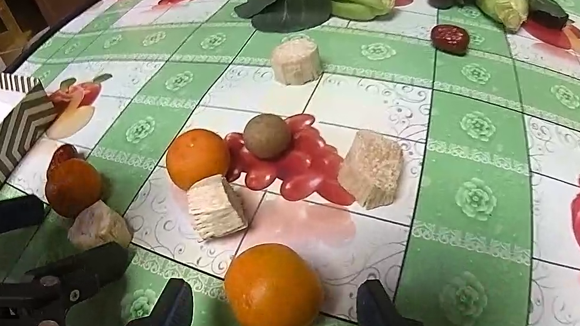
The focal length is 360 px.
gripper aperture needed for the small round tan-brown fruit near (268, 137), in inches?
It's about 0.8 inches across.
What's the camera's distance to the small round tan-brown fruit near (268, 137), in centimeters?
16.6 centimeters.
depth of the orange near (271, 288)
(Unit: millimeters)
The camera is 109 millimeters from the orange near (271, 288).
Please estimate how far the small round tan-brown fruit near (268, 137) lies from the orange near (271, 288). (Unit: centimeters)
Roughly 7.9 centimeters in a straight line.
